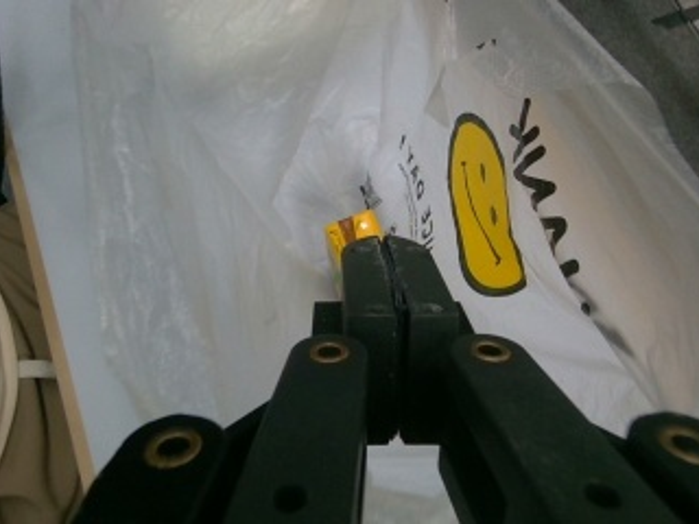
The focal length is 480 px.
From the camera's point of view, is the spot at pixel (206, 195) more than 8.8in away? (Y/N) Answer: Y
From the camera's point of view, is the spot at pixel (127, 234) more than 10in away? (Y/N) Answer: Y
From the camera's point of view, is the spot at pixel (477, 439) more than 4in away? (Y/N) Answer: N
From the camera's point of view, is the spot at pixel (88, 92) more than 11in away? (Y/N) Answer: Y
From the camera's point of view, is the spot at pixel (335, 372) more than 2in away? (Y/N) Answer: Y
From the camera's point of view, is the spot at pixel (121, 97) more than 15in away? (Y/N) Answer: Y
